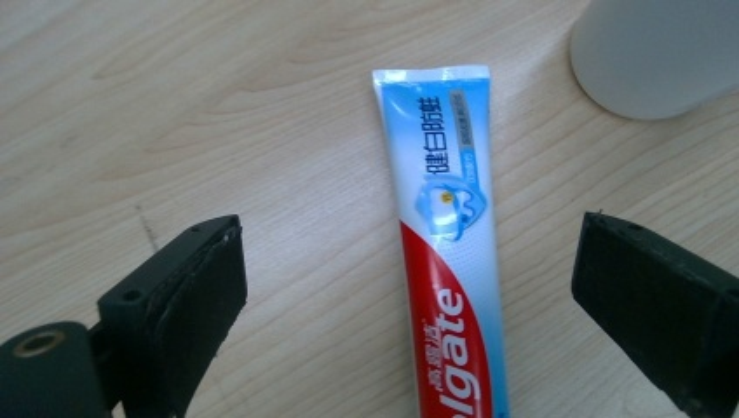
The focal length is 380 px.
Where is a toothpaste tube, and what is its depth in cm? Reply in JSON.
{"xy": [434, 100], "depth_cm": 18.5}
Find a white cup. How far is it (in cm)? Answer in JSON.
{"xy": [652, 47], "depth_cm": 14.0}
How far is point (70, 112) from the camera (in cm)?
21.6
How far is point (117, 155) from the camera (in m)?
0.210
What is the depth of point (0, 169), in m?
0.215
